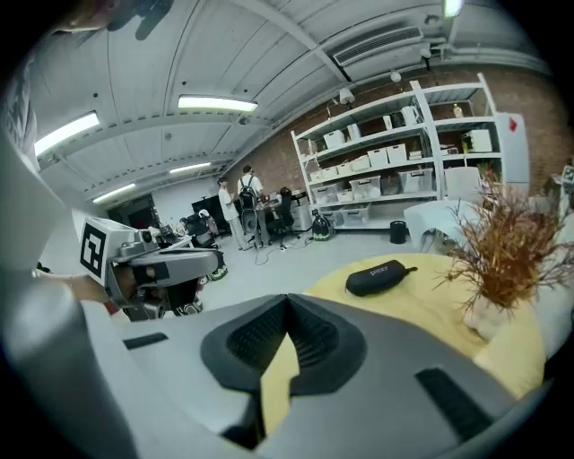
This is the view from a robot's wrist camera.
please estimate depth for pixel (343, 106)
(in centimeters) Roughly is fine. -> Approximately 183cm.
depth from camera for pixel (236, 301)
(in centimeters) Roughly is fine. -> Approximately 140cm.
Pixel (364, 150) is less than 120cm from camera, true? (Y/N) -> N.
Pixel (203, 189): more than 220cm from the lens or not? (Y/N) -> Y.
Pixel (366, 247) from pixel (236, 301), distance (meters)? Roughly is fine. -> Approximately 1.78m.
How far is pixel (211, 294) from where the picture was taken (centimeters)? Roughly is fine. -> Approximately 161cm.
